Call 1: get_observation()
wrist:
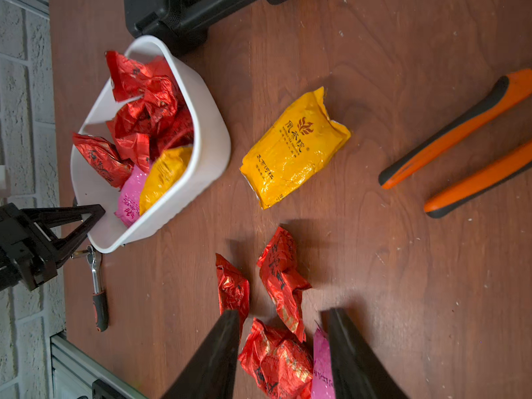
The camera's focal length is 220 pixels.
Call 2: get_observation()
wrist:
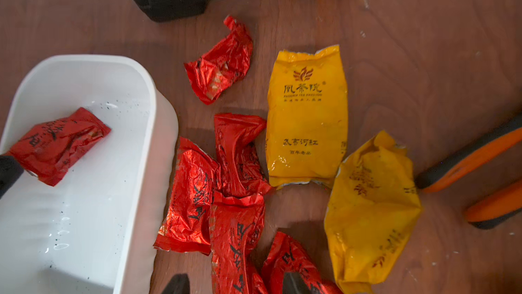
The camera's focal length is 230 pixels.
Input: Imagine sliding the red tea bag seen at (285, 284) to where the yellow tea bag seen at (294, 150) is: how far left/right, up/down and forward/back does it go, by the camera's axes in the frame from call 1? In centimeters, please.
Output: right 0.8, up 10.6 and forward 1.3
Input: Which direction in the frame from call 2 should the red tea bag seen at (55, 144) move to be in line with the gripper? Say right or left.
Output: right
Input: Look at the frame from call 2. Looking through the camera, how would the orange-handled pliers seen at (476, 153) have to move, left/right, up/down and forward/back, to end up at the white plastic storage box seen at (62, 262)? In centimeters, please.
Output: left 36.8, down 11.2 and forward 9.1
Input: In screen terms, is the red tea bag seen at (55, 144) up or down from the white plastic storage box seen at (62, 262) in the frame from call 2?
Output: up
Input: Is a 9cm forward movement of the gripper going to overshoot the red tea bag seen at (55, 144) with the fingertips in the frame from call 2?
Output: no
